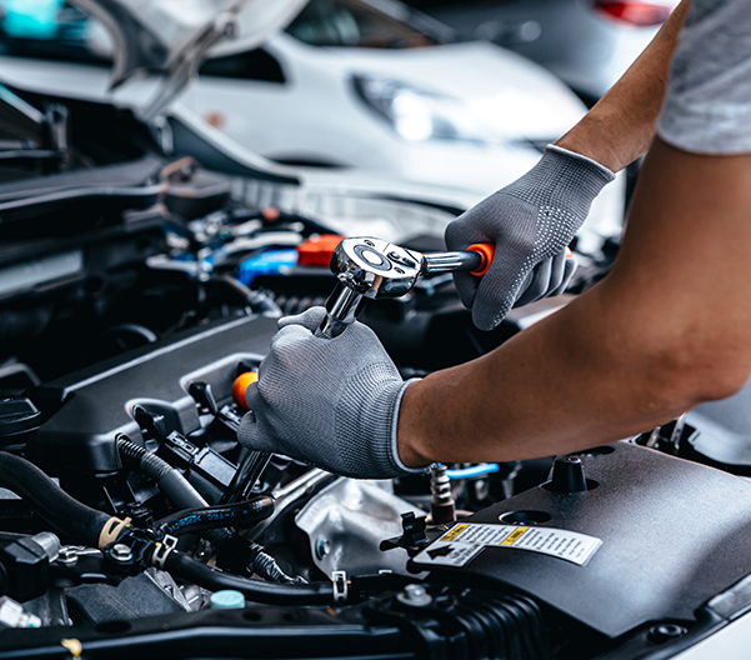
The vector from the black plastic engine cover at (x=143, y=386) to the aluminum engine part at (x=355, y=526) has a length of 0.262 metres.
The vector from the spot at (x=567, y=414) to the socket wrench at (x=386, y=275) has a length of 0.208 metres.
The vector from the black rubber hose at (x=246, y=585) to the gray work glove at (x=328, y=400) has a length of 0.168 metres.
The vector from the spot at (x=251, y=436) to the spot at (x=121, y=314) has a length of 0.631 metres.
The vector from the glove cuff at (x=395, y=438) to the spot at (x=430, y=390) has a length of 0.049 metres.
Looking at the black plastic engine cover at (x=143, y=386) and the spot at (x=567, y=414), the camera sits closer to the spot at (x=567, y=414).
